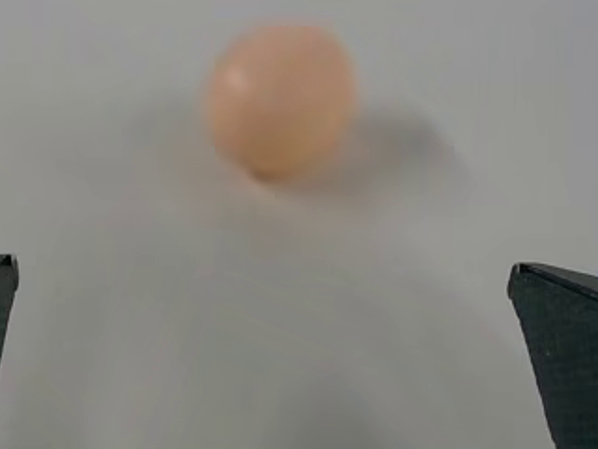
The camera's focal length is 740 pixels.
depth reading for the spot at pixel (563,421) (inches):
3.6
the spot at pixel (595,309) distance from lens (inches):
3.4
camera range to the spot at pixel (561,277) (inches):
3.8
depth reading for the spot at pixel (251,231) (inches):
7.7
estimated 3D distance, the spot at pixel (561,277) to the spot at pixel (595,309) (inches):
0.4
